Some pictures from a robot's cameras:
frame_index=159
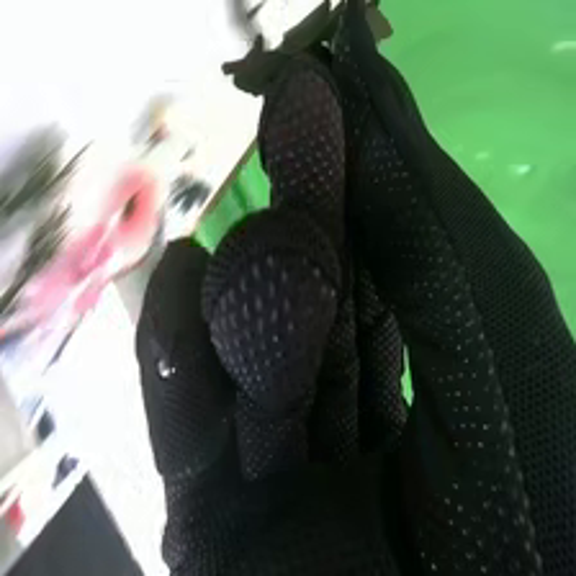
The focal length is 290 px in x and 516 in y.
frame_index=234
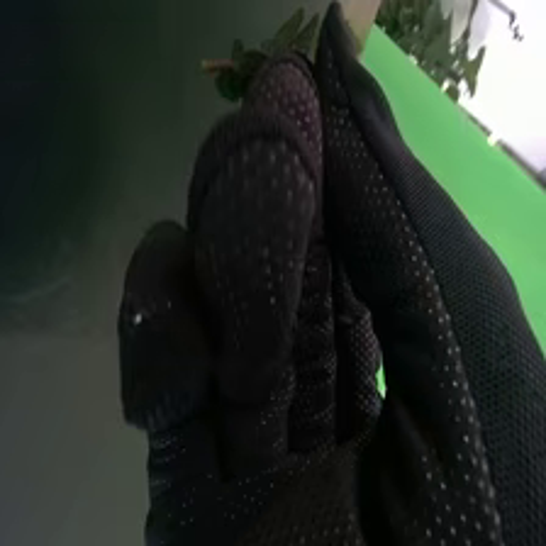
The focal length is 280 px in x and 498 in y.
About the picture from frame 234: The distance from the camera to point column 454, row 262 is 6 cm.
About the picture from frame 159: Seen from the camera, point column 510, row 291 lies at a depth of 6 cm.
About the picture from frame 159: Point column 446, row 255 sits 6 cm from the camera.
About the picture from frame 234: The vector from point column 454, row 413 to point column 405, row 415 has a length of 1 cm.
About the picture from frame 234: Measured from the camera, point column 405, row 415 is 6 cm away.
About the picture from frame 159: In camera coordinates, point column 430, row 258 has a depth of 6 cm.
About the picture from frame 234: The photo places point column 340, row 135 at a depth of 7 cm.
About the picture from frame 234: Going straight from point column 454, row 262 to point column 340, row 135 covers 3 cm.
